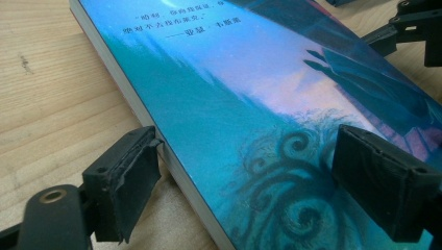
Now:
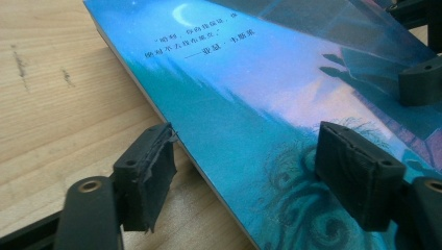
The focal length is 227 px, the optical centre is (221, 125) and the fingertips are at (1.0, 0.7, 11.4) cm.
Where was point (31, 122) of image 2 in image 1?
out of view
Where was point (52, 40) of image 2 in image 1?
[11, 24]
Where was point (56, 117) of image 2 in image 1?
[11, 105]
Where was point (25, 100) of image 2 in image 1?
out of view
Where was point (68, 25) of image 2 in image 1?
[29, 8]
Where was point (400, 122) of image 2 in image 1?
[381, 118]
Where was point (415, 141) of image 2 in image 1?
[395, 136]
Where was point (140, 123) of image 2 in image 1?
[105, 111]
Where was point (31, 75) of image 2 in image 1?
out of view
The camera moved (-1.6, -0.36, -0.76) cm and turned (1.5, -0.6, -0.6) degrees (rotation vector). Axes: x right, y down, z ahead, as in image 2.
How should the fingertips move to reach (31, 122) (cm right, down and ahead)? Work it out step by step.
Match in image 1: out of view, so can't triangulate
Depth by eye ≈ 12.3 cm
Right of the camera = (x − centre x) × depth ÷ focal length = (31 − 221) × 12.3 ÷ 227 = -10.3 cm
Down from the camera = (y − centre y) × depth ÷ focal length = (122 − 125) × 12.3 ÷ 227 = -0.2 cm
From the fingertips = (right, down, depth) − fingertips = (-10.3, -0.2, 12.3) − (1.0, 0.7, 11.4) = (-11.3, -0.9, 0.9) cm
Between the fingers? no
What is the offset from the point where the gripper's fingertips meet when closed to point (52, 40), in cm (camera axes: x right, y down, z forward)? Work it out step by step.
Match in image 1: (11, 24)
Lens distortion: small
Without the rotation = (11, 24) rotated by (-1.5, 0.6, 0.6) degrees = (19, 30)
Shift in x = 19 − 52 = -33 px
Pixels from centre = 19 − 221 = -202 px
Depth = (focal length × move right − pixels from centre × move ahead) ÷ shift = (227 × (-1.6) − (-202) × (-0.76)) ÷ (-33) = (-363.2 − 153.52) ÷ (-33) = -516.72 ÷ (-33) = 15.7 cm
Right of the camera ≈ -11.8 cm
Down from the camera ≈ -6.0 cm
From the fingertips = (right, down, depth) − fingertips = (-11.8, -6.0, 15.7) − (1.0, 0.7, 11.4) = (-12.8, -6.7, 4.3) cm
Between the fingers? no
